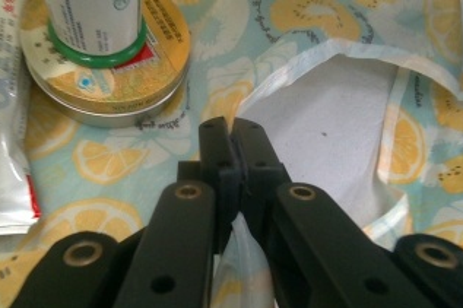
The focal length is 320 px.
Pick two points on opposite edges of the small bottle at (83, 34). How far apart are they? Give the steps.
True size ≈ 3.8 cm
Endpoints: (50, 34), (145, 34)
Size in the image = 145 − 50 = 95 px
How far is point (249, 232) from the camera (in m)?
0.088
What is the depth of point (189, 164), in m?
0.098
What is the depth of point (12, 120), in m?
0.122
